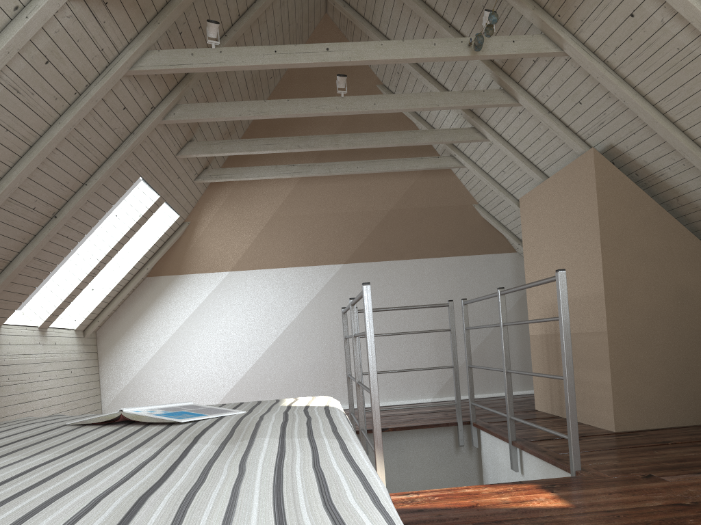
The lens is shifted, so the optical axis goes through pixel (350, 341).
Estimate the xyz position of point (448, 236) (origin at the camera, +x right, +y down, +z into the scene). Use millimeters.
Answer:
(868, -919, 5321)

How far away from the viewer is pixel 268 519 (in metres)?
0.48

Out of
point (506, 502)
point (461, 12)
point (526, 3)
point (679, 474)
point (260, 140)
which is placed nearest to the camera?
point (506, 502)

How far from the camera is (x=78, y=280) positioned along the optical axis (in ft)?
13.5

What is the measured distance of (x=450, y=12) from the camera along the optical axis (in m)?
3.23

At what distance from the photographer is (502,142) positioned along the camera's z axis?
395cm

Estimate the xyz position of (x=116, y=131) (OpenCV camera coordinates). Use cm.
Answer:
(-119, -106, 306)

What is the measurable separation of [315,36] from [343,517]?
4440mm

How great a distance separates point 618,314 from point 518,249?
226cm

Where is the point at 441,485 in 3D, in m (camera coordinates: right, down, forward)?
(0.67, 1.05, 4.39)

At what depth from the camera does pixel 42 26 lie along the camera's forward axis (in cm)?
207

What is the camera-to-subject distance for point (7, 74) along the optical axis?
216 cm

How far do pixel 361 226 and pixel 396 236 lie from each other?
1.08ft

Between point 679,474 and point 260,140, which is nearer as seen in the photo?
point 679,474

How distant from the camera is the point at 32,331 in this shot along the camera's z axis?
4.02 metres

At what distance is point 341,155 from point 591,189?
2.14 m

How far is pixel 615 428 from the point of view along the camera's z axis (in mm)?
3237

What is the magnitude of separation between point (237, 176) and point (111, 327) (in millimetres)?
1812

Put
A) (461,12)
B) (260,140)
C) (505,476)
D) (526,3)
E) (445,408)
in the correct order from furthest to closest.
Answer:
1. (445,408)
2. (260,140)
3. (505,476)
4. (461,12)
5. (526,3)

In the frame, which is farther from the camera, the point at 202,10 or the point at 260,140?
the point at 260,140

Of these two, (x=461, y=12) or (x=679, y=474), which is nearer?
(x=679, y=474)

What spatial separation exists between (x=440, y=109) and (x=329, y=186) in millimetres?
1667

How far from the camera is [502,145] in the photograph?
395 cm
